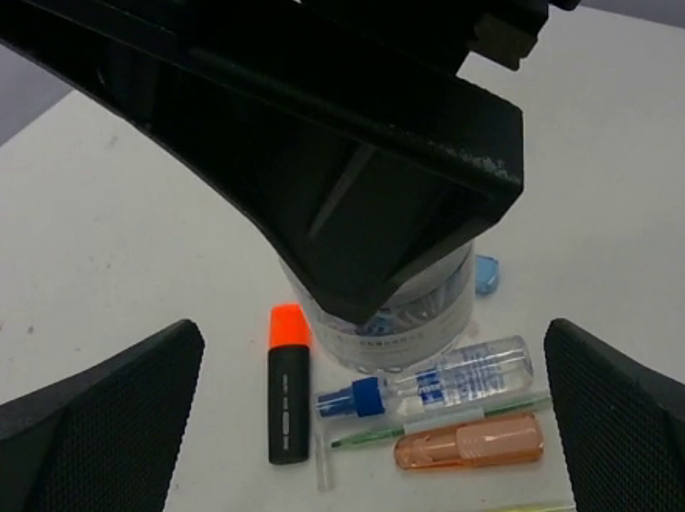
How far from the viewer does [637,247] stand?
404mm

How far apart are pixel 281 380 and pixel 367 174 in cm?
29.1

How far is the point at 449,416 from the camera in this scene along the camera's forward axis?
354mm

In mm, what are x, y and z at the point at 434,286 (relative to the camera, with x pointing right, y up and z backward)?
(24, -8, -156)

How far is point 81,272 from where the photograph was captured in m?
0.492

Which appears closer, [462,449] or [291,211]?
[291,211]

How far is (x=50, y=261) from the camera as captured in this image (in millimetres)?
506

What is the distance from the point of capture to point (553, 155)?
470 mm

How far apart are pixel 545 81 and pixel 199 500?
0.431 m

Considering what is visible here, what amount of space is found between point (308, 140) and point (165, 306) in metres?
0.373

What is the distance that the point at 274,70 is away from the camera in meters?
0.083

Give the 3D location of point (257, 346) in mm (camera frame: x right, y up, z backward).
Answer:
(-57, -62, -418)

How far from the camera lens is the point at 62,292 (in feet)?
1.586

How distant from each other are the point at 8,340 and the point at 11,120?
0.937 ft

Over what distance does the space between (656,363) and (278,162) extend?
0.324m

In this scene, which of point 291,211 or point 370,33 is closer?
point 370,33

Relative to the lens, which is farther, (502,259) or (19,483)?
(502,259)

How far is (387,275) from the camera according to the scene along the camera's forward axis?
130 mm

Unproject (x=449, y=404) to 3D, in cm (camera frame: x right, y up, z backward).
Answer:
(6.4, -8.8, -35.6)

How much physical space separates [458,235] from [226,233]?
0.400 m

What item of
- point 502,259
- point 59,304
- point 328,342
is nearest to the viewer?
point 328,342

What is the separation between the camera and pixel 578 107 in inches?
19.61

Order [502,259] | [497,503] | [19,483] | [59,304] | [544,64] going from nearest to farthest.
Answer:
1. [19,483]
2. [497,503]
3. [502,259]
4. [59,304]
5. [544,64]
